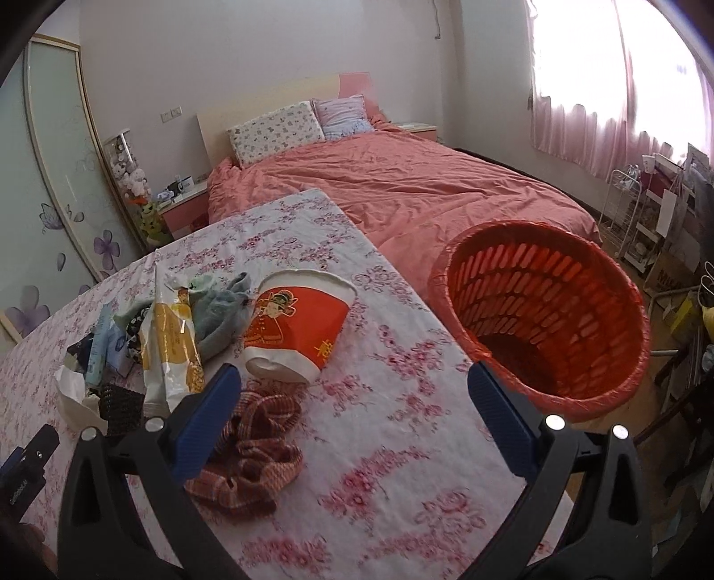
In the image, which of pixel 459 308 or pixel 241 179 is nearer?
pixel 459 308

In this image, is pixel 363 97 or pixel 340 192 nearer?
pixel 340 192

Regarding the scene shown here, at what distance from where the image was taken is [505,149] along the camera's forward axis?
2.205m

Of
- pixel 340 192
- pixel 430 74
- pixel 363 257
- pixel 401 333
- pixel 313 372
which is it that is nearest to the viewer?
pixel 313 372

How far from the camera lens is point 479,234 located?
323 millimetres

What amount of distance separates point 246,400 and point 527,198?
1.103 meters

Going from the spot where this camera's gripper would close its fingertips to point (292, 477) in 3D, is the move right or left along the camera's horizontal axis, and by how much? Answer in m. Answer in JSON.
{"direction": "left", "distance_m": 0.037}

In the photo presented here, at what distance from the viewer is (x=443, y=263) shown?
0.285 metres

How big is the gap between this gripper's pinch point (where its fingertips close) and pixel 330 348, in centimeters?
7.2

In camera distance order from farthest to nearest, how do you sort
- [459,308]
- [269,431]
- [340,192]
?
[340,192], [459,308], [269,431]

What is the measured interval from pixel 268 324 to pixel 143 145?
2.377 m

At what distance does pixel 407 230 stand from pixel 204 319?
0.676 metres

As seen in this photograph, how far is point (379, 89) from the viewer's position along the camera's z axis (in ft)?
6.764

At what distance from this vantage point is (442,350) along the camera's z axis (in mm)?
200

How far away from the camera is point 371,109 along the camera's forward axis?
6.627 ft

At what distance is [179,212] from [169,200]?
12.4cm

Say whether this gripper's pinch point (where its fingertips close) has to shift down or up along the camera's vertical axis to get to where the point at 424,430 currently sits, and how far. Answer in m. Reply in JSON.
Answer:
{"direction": "down", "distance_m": 0.053}

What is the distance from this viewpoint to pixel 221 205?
4.092ft

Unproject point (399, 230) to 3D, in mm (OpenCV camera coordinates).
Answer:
(131, -182, 798)

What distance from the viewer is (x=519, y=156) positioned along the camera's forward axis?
2100mm

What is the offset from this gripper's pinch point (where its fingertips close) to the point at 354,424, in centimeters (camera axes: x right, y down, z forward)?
(-0.2, 5.1, 3.8)

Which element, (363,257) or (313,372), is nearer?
(313,372)

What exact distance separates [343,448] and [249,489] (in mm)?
66

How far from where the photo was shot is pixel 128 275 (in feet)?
1.220

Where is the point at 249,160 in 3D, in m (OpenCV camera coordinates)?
(-0.748, -0.931, 1.687)

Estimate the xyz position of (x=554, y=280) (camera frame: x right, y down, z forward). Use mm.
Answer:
(308, -17, 341)

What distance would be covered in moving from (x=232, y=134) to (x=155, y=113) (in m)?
0.751
